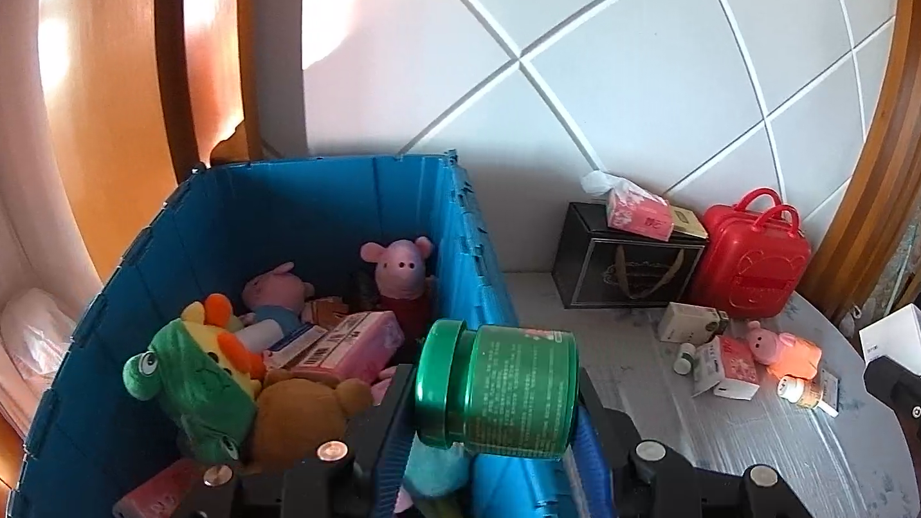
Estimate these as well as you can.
* **depth at the pink tissue pack @ (x=361, y=343):** 41 cm.
* **lens-to-black gift box distance:** 71 cm.
* **farther from viewpoint the blue crate vs the green jar:** The blue crate.
